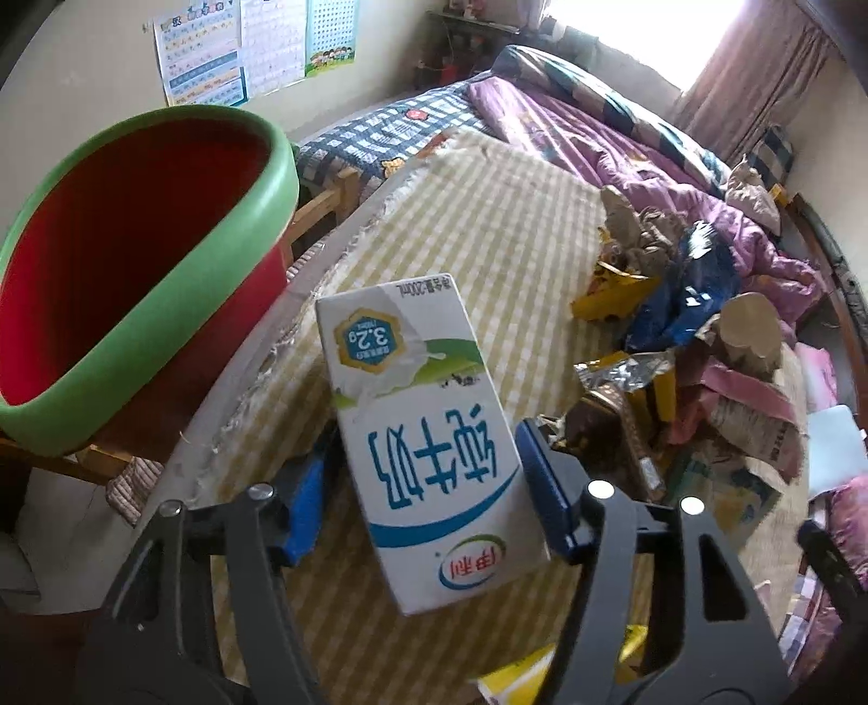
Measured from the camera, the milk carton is 9.6 cm away.
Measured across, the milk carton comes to 4.9 cm.
